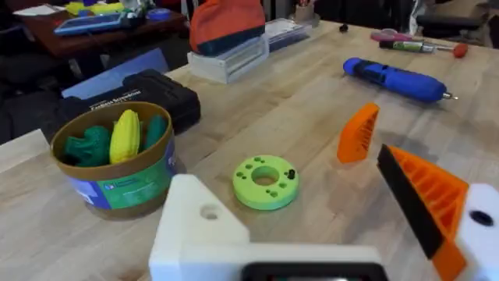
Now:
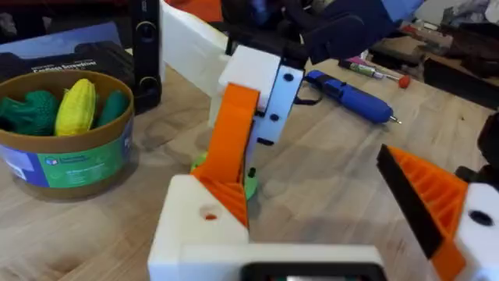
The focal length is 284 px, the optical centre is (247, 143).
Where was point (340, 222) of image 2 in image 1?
[391, 216]
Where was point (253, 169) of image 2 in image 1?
[292, 171]
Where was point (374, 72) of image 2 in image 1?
[422, 46]
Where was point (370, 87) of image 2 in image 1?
[418, 64]
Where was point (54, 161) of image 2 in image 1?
[112, 186]
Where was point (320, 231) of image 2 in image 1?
[370, 227]
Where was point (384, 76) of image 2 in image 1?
[435, 49]
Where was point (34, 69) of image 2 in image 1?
[92, 106]
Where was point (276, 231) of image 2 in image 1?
[322, 231]
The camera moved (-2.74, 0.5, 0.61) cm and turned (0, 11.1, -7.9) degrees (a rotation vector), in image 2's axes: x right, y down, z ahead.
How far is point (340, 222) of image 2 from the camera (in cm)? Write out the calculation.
Same point in image 1: (391, 216)
Lens distortion: small
With the camera's turn undone = (391, 216) rotated by (0, -11.1, 7.9) degrees = (317, 225)
Parallax in x = 317 - 340 = -23 px
Pixels from centre = 317 - 247 = 70 px
Depth = (focal length * move right - pixels from centre * move ahead) / parallax = (284 * (-2.74) - 70 * 0.61) / (-23) = (-778.16 - 42.7) / (-23) = -820.86 / (-23) = 35.7 cm
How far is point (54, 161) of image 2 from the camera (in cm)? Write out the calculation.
Same point in image 1: (112, 186)
Lens distortion: small
With the camera's turn undone = (112, 186) rotated by (0, -11.1, 7.9) degrees = (31, 166)
Parallax in x = 31 - 54 = -23 px
Pixels from centre = 31 - 247 = -216 px
Depth = (focal length * move right - pixels from centre * move ahead) / parallax = (284 * (-2.74) - (-216) * 0.61) / (-23) = (-778.16 - (-131.76)) / (-23) = -646.4 / (-23) = 28.1 cm
